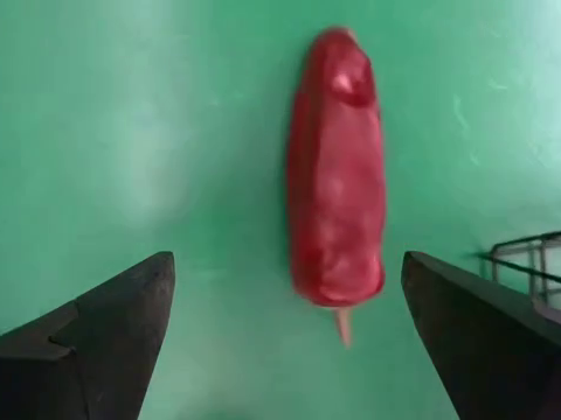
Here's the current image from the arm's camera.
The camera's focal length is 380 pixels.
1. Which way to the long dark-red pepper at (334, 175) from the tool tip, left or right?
Right
